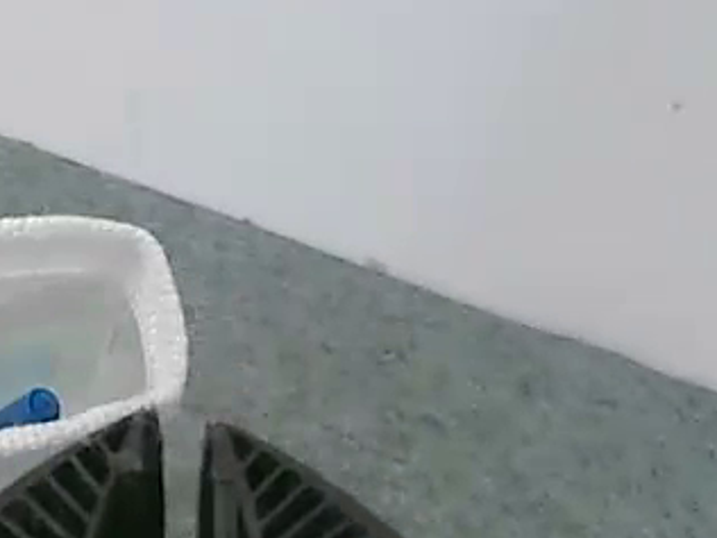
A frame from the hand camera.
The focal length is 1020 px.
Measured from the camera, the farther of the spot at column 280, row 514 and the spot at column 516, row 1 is the spot at column 516, row 1.
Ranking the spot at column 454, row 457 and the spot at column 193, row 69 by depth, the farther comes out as the spot at column 193, row 69.
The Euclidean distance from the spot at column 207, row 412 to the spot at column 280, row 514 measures 11.3 inches.
